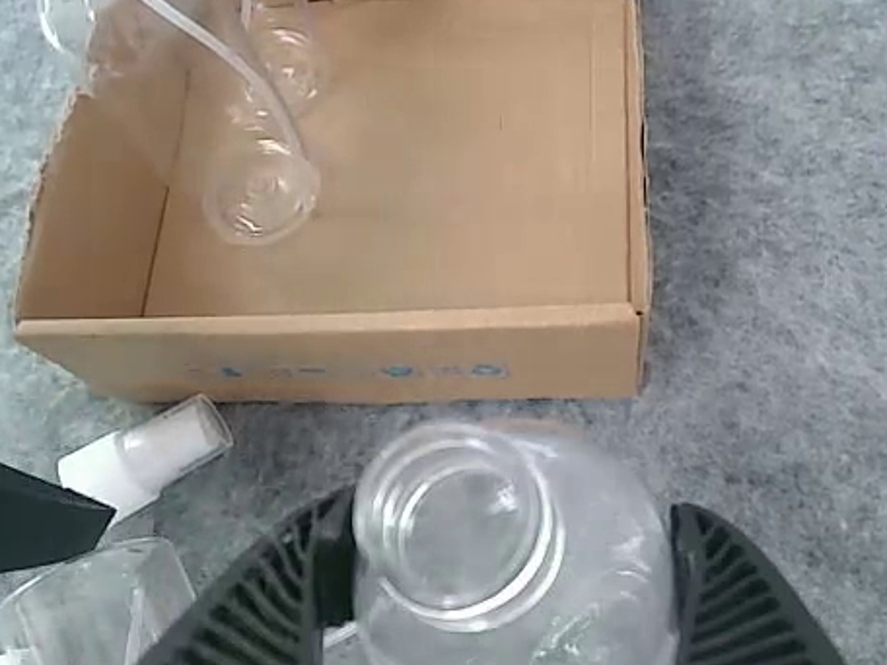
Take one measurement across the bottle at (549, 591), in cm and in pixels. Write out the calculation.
Real span ≈ 4.7 cm
Edge pixels: (356, 591), (672, 591)
Apparent span = 672 - 356 = 316 px
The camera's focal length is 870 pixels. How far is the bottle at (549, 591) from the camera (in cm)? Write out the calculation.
Depth = focal length · real span / apparent span = 870 · 4.7 / 316 = 12.9 cm
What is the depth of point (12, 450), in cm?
34.3
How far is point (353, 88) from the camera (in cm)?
38.1
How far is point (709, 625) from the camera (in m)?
0.11
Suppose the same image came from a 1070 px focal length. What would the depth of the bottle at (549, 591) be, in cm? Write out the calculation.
Depth = focal length · real span / apparent span = 1070 · 4.7 / 316 = 15.9 cm
